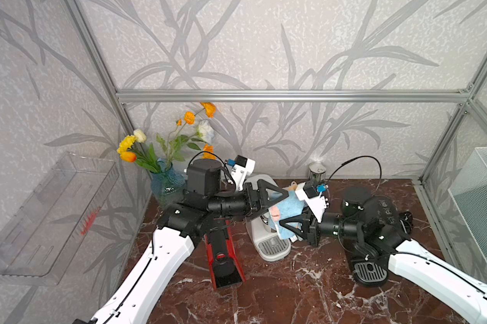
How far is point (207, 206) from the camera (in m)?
0.559
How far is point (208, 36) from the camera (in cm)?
84.3
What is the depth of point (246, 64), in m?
0.906
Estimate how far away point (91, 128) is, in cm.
87.5
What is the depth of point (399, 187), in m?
1.206
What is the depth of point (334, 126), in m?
1.087
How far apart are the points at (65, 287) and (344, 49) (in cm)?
105.4
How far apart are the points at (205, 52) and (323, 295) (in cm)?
84.6
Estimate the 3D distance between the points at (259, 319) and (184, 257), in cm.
44.3
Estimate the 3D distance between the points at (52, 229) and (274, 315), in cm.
64.7
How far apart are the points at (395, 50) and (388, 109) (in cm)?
20.9
